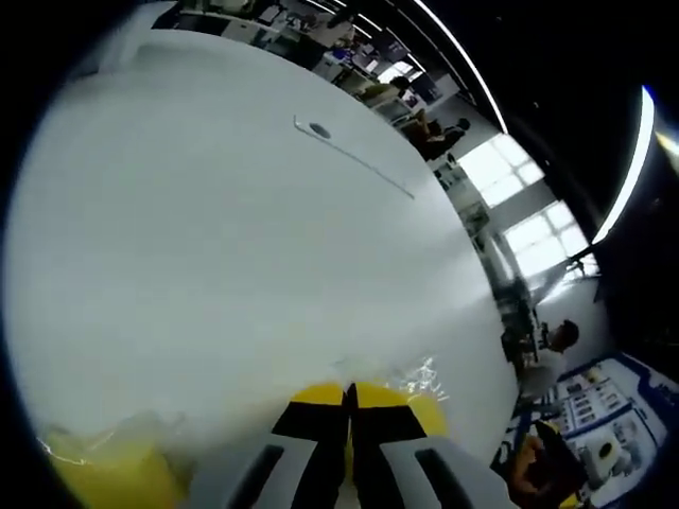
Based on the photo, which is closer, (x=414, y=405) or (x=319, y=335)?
(x=414, y=405)

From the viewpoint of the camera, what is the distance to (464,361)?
29.5 centimetres

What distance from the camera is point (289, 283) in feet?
0.50

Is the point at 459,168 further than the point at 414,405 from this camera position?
Yes

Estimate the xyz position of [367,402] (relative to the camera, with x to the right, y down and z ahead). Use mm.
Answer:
(7, 52, 82)

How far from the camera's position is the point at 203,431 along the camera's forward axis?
2.89 inches

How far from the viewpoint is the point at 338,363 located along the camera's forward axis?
0.496 ft

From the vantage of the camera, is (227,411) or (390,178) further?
(390,178)

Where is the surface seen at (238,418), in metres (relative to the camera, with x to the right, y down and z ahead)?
(-0.059, 0.074, 0.090)

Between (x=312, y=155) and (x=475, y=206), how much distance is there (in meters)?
4.98

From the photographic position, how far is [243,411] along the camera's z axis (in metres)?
0.09

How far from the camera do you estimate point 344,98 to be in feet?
1.87

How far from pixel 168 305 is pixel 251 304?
0.05m

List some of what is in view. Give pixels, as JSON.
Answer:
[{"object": "yellow block", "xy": [106, 472]}]

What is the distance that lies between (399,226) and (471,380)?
0.881ft

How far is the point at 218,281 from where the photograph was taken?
0.12 meters

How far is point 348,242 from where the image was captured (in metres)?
0.22

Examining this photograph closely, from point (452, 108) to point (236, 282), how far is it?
7.00 metres
